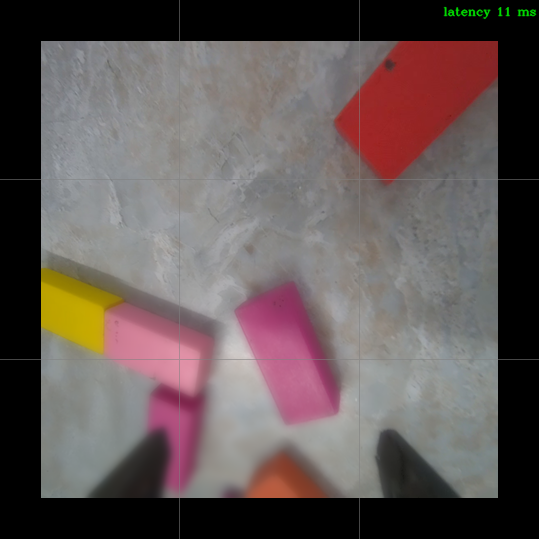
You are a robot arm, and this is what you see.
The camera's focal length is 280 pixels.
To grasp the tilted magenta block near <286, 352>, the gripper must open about 3.1 centimeters.
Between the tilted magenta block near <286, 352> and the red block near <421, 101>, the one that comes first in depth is the red block.
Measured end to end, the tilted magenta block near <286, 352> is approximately 6.2 centimeters.
